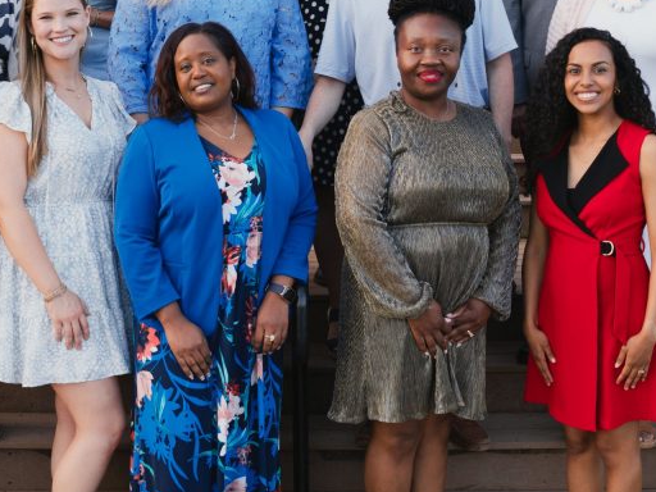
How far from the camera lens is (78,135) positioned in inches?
145

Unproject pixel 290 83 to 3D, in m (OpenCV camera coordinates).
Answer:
(-0.13, -0.54, 4.09)

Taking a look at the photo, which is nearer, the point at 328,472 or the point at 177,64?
the point at 177,64

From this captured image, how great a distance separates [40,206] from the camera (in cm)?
369

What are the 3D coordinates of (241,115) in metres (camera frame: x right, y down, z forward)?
(-0.26, -0.39, 3.73)

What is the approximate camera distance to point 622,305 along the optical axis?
3791 millimetres

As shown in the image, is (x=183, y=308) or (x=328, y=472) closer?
(x=183, y=308)

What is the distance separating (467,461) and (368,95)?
138cm

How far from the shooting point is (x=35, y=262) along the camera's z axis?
11.9ft

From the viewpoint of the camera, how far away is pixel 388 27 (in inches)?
160

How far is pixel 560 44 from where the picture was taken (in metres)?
3.82

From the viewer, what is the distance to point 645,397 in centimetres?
385

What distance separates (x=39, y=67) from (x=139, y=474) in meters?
1.26

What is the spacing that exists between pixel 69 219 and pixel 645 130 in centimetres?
177

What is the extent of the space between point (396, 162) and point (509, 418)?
4.88ft

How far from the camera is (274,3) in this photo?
13.1 feet

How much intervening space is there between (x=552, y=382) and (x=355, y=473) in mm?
921

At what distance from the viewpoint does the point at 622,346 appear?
381 cm

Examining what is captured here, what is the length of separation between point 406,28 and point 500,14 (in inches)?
25.3

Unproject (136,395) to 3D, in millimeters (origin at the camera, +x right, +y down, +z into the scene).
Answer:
(-574, 446, 3703)
